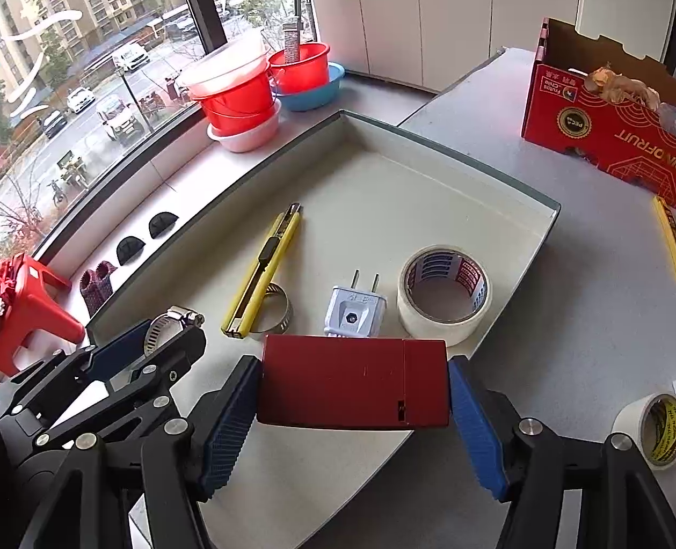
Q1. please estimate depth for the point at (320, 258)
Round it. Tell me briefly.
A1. I'd say 0.23 m.

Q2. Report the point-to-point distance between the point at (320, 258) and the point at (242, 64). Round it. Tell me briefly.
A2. About 1.06 m, straight-line.

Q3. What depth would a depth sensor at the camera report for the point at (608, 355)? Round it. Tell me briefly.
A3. Close to 0.15 m.

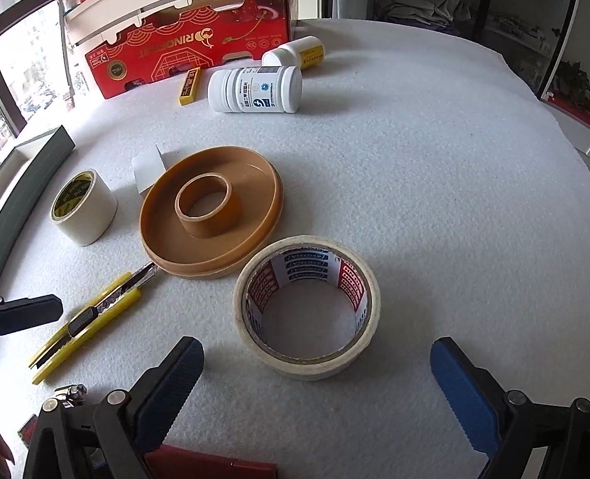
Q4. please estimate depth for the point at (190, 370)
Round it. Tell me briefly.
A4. I'd say 0.09 m.

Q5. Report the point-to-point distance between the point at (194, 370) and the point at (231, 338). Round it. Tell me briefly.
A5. About 0.02 m, straight-line.

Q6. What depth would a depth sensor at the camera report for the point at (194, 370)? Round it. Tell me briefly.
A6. Close to 0.10 m.

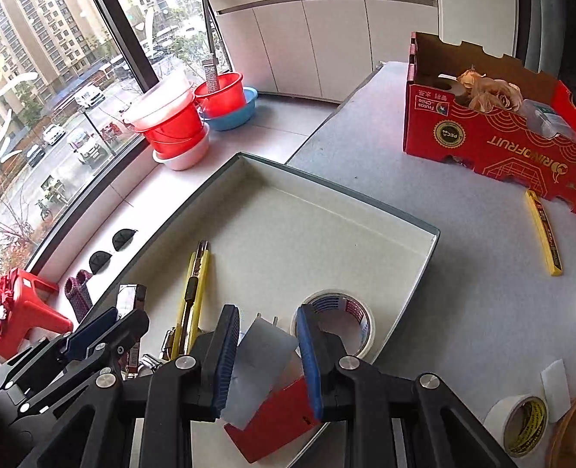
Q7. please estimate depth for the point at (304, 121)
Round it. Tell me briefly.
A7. I'd say 1.25 m.

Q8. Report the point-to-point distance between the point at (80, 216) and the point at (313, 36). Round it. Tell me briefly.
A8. About 1.41 m, straight-line.

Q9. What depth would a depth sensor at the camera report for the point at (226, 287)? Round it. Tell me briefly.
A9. Close to 0.21 m.

